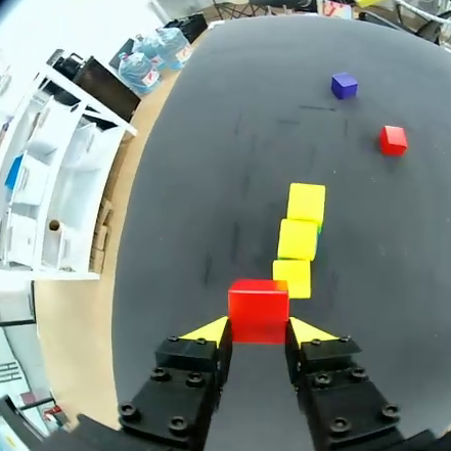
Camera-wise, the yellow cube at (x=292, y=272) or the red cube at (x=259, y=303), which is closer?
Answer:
red cube
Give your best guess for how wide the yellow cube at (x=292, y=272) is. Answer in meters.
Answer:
0.030
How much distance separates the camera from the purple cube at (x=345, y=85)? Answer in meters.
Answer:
0.237
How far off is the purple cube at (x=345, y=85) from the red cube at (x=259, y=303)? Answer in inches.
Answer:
12.4
